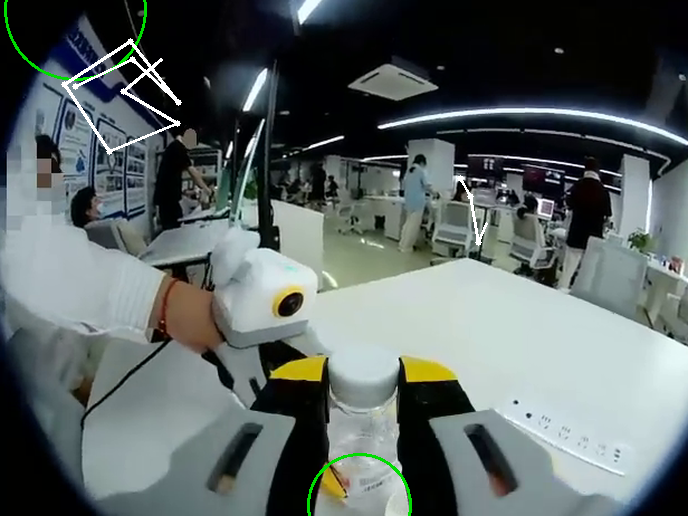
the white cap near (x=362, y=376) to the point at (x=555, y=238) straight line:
313 centimeters.
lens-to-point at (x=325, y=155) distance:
514 centimeters.
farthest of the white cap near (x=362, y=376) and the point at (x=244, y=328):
The point at (x=244, y=328).
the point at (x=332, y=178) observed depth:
503 centimeters.
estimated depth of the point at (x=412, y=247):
365 centimeters.
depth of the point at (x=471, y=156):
286 centimeters.
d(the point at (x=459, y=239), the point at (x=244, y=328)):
279 centimeters.
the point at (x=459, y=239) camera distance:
253 centimeters.
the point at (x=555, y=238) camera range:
195 centimeters.
